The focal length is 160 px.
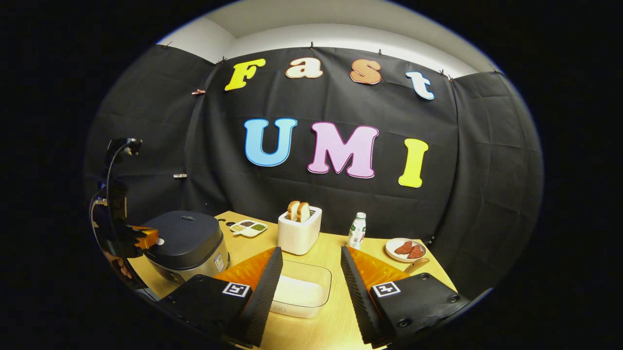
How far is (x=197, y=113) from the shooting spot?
0.74 meters

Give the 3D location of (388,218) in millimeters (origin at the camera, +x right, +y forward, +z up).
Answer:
(430, 781, -251)

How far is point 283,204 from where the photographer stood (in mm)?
859

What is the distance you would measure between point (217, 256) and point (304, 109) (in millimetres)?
851

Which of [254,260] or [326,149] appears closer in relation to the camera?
[254,260]

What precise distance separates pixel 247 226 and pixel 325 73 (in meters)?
1.08

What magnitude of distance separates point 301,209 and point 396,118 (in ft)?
2.46

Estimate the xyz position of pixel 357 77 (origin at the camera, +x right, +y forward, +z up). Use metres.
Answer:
(0.279, 0.735, 0.708)

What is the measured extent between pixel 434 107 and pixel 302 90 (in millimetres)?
864

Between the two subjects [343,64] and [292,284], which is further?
[343,64]

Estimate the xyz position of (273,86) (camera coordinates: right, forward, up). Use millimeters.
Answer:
(-242, 791, 653)

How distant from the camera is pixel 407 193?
2.477ft

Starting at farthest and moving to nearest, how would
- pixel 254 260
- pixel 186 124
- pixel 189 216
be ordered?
pixel 186 124 → pixel 189 216 → pixel 254 260

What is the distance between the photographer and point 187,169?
769mm

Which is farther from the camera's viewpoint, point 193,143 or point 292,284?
point 193,143

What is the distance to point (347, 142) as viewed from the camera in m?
0.78

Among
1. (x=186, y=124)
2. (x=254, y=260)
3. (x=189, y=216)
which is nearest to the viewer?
(x=254, y=260)

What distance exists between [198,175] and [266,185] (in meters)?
0.47

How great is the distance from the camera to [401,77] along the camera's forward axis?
68.6cm

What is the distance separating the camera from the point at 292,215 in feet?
1.86

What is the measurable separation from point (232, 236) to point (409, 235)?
38.55 inches

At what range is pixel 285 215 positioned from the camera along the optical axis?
577 millimetres

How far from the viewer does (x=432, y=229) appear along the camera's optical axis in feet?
2.44
